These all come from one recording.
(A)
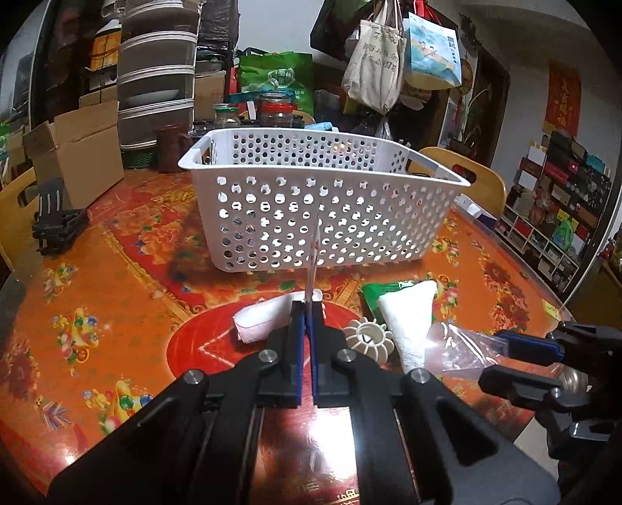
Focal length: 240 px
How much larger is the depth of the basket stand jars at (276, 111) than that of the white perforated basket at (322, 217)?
The gap is 39.1 cm.
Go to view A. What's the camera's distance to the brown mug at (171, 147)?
46.0 cm or so.
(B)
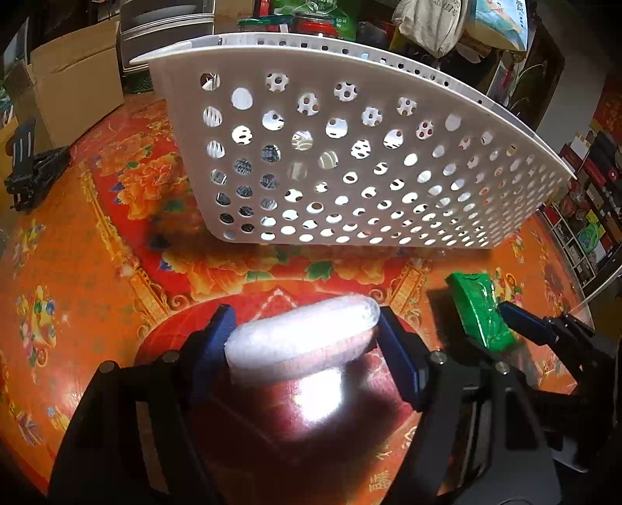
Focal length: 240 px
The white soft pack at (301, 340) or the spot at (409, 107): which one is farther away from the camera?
The white soft pack at (301, 340) is deeper.
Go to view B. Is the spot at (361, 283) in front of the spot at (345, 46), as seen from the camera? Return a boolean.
true
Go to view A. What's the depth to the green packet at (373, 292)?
It's about 23.6 cm away.
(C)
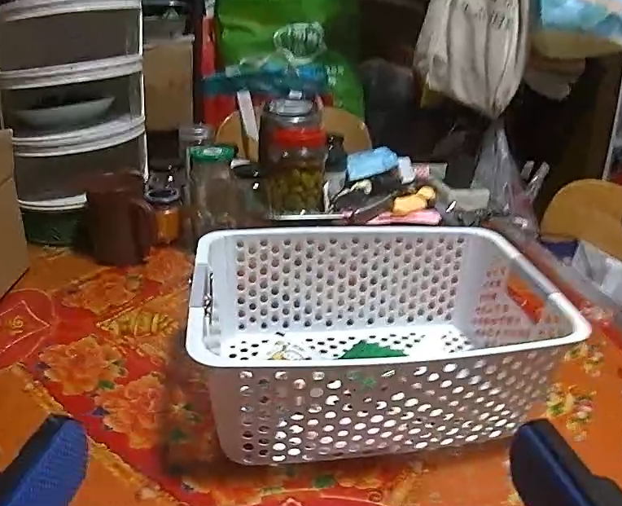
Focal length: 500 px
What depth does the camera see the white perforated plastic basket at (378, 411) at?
Looks like 34.3 cm.
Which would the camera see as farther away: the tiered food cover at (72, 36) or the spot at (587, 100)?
Probably the spot at (587, 100).
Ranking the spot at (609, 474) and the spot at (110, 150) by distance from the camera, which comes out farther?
The spot at (110, 150) is more distant.
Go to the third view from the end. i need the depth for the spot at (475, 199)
Its depth is about 66.2 cm.
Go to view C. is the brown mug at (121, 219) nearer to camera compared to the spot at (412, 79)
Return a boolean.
true
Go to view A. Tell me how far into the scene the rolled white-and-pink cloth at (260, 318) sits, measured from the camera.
Its depth is about 17.7 cm.
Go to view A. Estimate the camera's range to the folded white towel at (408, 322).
I'd say 16.8 cm.
